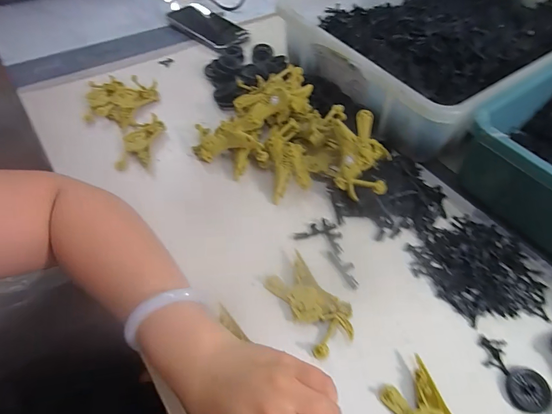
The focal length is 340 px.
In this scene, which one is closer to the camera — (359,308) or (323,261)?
(359,308)

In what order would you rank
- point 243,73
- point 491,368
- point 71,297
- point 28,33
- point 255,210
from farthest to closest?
1. point 28,33
2. point 243,73
3. point 71,297
4. point 255,210
5. point 491,368

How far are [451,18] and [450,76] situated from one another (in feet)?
0.515

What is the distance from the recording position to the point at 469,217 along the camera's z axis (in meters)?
0.396

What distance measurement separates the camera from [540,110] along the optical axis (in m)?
0.463

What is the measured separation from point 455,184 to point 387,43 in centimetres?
24.4

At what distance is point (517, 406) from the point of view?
0.880 ft

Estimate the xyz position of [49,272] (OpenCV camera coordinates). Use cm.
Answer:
(-29.1, 8.8, 47.9)

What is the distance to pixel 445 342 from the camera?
11.99 inches

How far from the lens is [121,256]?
0.283 m

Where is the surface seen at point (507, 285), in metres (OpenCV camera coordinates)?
(0.239, 0.080, 0.326)

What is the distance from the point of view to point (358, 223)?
0.396m

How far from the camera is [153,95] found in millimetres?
546

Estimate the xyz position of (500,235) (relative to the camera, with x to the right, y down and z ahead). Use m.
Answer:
(0.264, 0.034, 0.376)

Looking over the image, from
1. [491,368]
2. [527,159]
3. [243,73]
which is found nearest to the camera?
[491,368]

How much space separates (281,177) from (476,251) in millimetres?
232

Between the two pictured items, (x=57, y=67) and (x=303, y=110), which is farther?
(x=57, y=67)

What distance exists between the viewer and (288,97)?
17.13 inches

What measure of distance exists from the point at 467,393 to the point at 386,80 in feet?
1.132

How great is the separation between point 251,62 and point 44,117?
0.315 metres

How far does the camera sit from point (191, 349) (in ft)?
0.751

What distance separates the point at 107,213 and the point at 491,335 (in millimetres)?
362

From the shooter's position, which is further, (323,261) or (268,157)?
(268,157)
